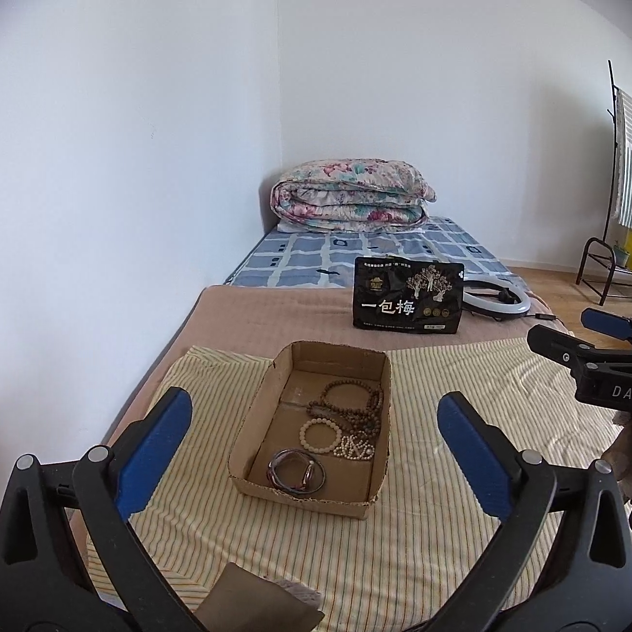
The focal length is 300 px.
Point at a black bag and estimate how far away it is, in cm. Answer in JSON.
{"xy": [408, 302], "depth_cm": 59.9}
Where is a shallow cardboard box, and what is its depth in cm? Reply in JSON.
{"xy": [257, 428], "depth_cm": 37.8}
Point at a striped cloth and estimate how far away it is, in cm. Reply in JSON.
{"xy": [408, 550], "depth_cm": 24.0}
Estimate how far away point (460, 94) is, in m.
1.279
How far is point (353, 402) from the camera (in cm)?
44.2
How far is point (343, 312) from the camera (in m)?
0.695
